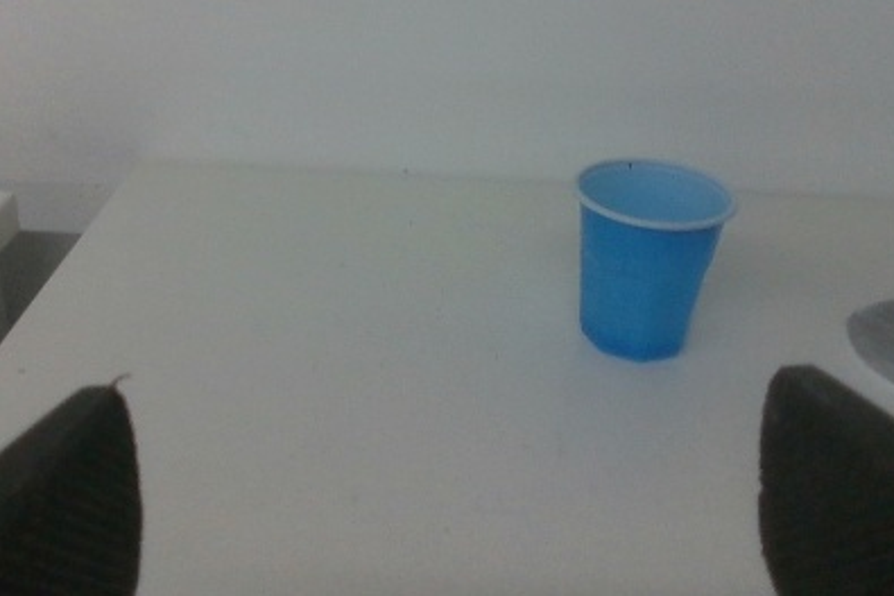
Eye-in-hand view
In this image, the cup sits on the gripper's right.
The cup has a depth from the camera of 0.44 m.
